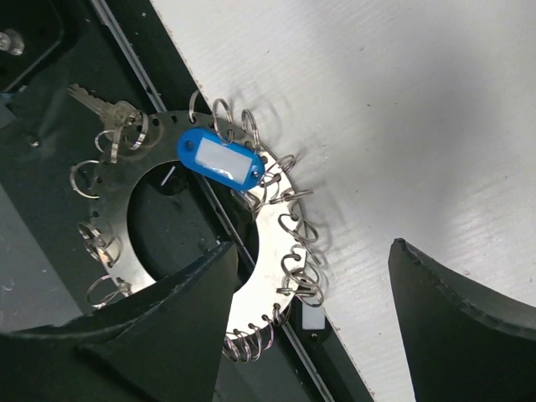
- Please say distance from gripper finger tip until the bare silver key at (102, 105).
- approximately 15.5 cm
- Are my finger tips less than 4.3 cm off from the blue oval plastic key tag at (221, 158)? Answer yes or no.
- no
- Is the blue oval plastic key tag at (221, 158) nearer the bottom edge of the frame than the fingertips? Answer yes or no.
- no
